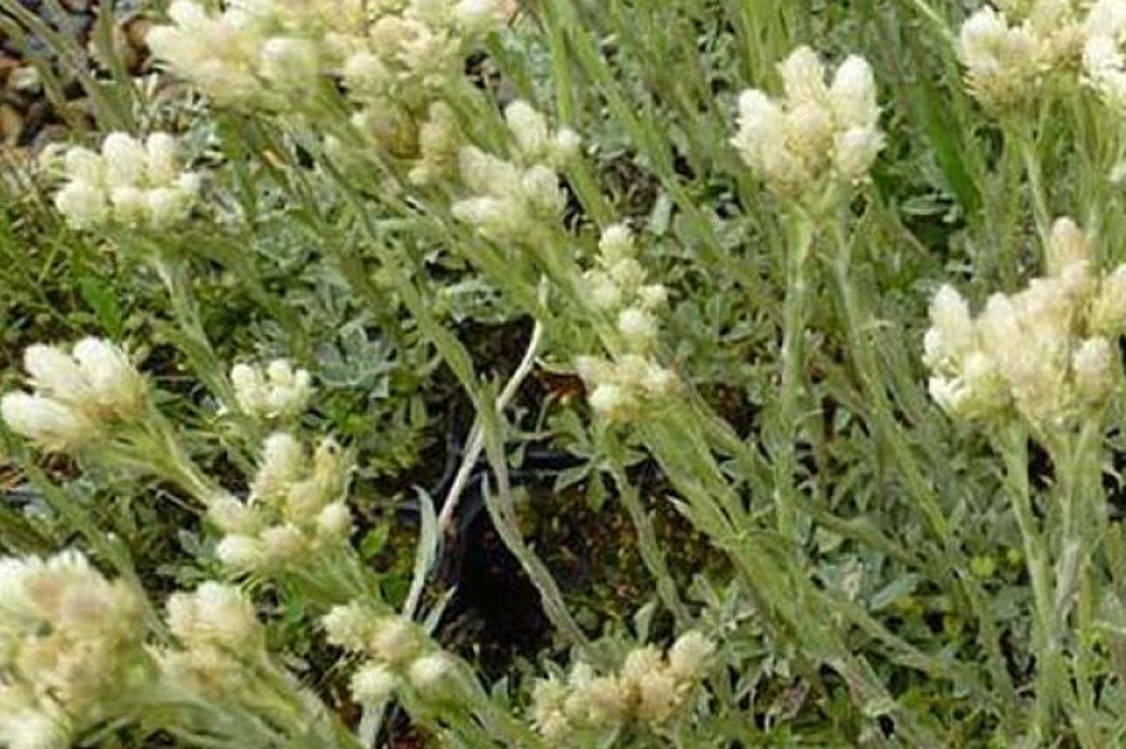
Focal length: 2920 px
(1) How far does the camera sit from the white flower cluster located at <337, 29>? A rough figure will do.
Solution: Estimated at 44 centimetres.
